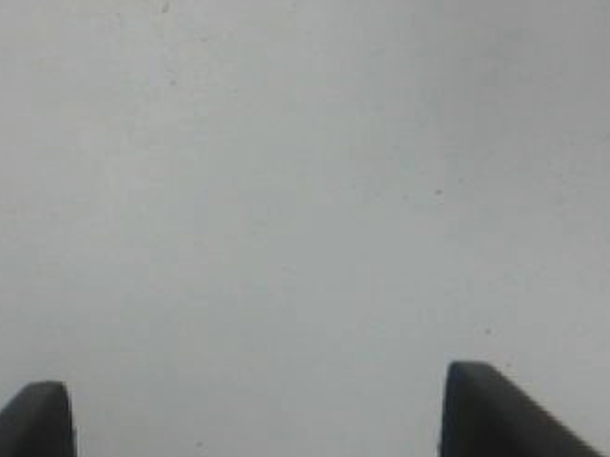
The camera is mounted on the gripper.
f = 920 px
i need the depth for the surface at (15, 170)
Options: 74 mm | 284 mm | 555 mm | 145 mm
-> 284 mm
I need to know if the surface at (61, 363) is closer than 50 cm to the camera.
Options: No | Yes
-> Yes
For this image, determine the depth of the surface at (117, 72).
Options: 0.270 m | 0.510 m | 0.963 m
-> 0.270 m
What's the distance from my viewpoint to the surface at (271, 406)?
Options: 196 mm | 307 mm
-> 307 mm
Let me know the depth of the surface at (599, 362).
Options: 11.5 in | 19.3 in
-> 11.5 in
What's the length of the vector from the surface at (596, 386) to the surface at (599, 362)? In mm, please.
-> 8 mm
